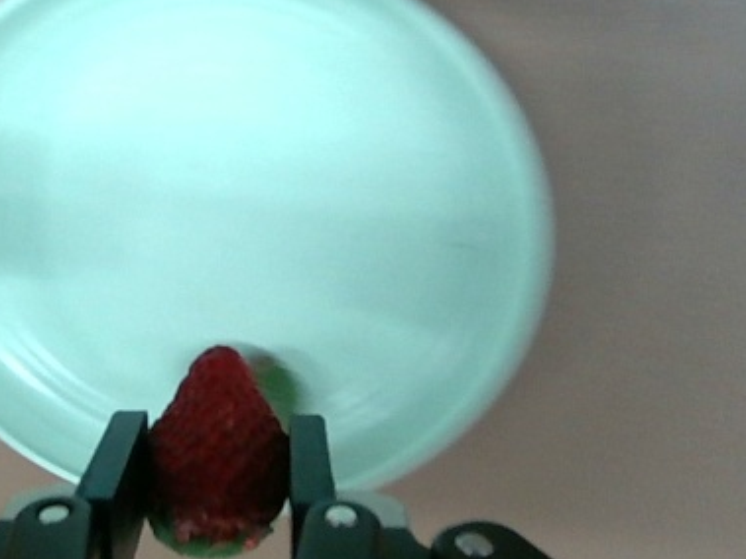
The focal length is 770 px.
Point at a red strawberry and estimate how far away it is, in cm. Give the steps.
Location: (221, 443)
Edge pixels: (219, 347), (219, 554)
Size in pixels = 554 − 347 = 207 px
Real size ≈ 4.0 cm
Depth = focal length × real size / size in pixels = 770 × 4.0 / 207 = 14.9 cm
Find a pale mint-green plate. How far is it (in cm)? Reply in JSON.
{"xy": [189, 144], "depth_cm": 24.0}
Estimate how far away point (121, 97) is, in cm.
23.4
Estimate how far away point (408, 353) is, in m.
0.265
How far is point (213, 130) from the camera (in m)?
0.238
